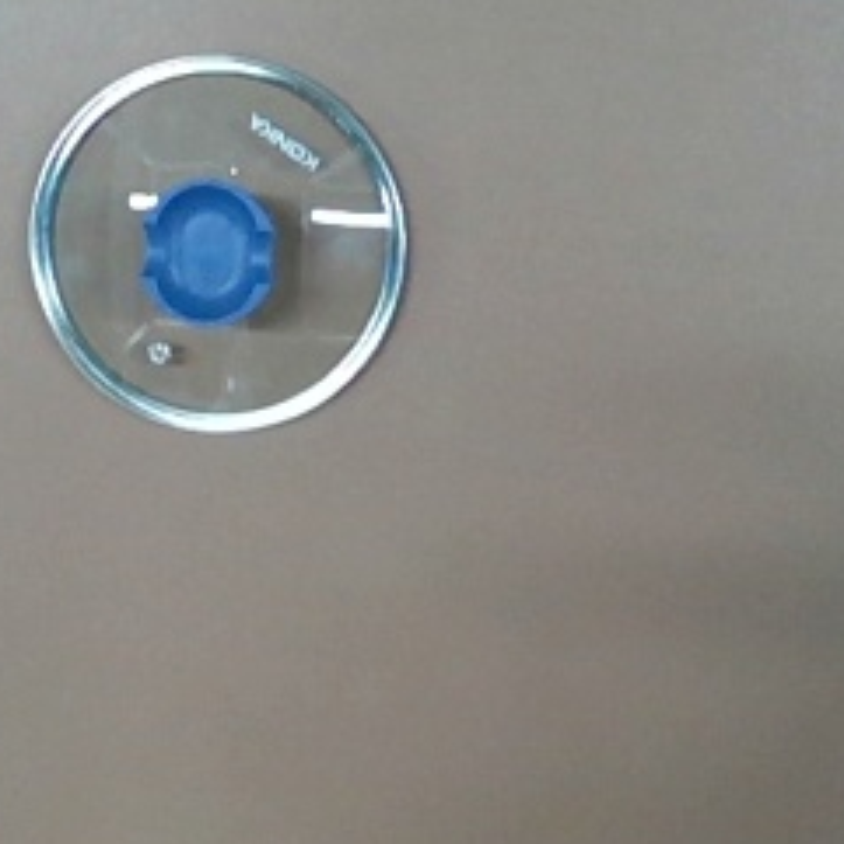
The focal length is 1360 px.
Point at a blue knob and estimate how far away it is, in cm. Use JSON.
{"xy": [211, 243], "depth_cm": 57.5}
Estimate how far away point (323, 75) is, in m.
0.613
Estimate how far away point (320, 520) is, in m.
0.656
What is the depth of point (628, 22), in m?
0.606
